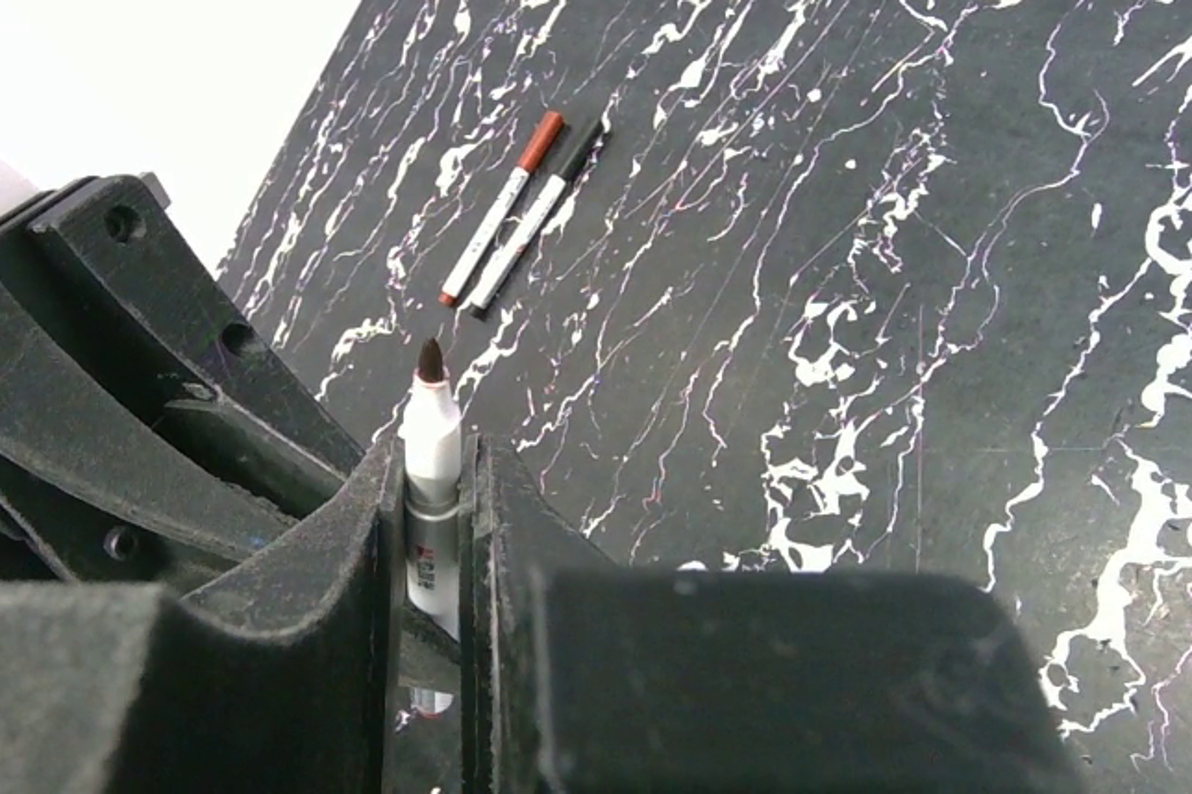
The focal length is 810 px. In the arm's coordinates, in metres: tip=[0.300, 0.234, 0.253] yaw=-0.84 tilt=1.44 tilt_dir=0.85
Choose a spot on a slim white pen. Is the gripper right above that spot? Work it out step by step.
Slim white pen: at (434, 415)
Going straight down, the gripper lands at: (852, 630)
Error right in the image ≈ 0.024 m (measured parallel to the ground, though from here the point appears left of the landing spot)
Error up in the image ≈ -0.009 m (measured parallel to the ground, though from here the point appears above the landing spot)
Image right, in the arm's axes = (cos(yaw), sin(yaw)) = (cos(-0.84), sin(-0.84)) = (0.667, -0.745)
Image up, in the arm's axes = (-sin(yaw), cos(yaw)) = (0.745, 0.667)
Move = error right * image right + error up * image up = 0.024 * (0.667, -0.745) + (-0.009) * (0.745, 0.667) = (0.009, -0.024) m
Goal = tip + move = (0.300, 0.234) + (0.009, -0.024) = (0.309, 0.210) m
Length of the move = sqrt(0.009^2 + (-0.024)^2) = 0.026 m
Lined up (within 0.02 m)? 0.026 >= 0.02, so no
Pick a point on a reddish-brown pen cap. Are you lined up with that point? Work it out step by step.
Reddish-brown pen cap: at (552, 123)
Going straight down, the gripper lands at: (852, 630)
Error right in the image ≈ -0.105 m
Error up in the image ≈ 0.322 m
Image right, in the arm's axes = (cos(yaw), sin(yaw)) = (cos(-0.84), sin(-0.84)) = (0.667, -0.745)
Image up, in the arm's axes = (-sin(yaw), cos(yaw)) = (0.745, 0.667)
Move = error right * image right + error up * image up = -0.105 * (0.667, -0.745) + 0.322 * (0.745, 0.667) = (0.170, 0.293) m
Goal = tip + move = (0.300, 0.234) + (0.170, 0.293) = (0.470, 0.527) m
Length of the move = sqrt(0.170^2 + 0.293^2) = 0.339 m
Lined up (within 0.02 m)? 0.339 >= 0.02, so no
